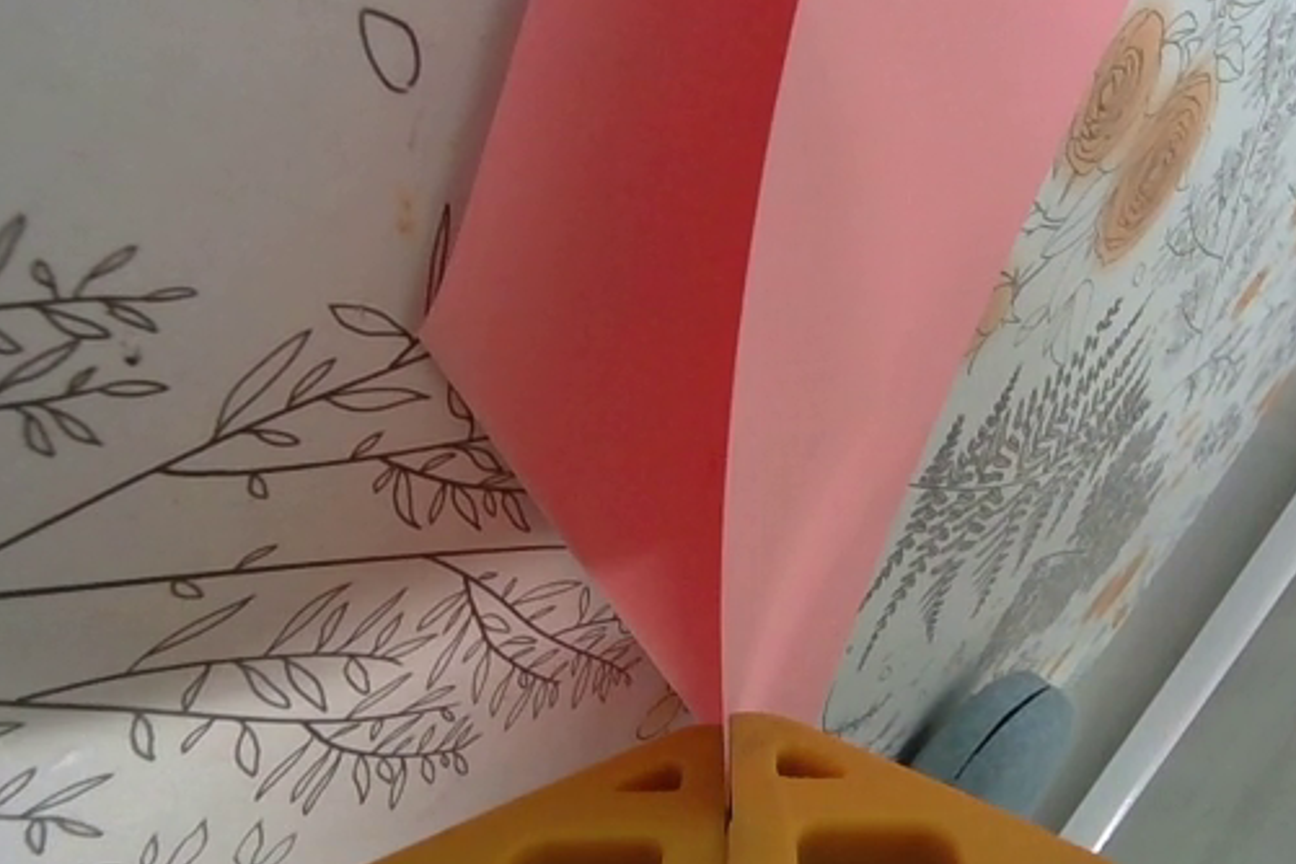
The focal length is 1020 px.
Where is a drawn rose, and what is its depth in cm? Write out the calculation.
Location: (1165, 151)
Opposite edges: (1108, 262), (1206, 65)
Size in pixels = √((1206 - 1108)² + (262 - 65)²) = 220 px
Real size ≈ 4.0 cm
Depth = focal length · real size / size in pixels = 1020 · 4.0 / 220 = 18.5 cm
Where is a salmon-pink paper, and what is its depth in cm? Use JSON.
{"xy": [738, 81], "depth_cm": 6.2}
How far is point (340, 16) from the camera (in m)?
0.061
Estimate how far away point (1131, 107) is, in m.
0.166
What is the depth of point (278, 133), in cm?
6.2
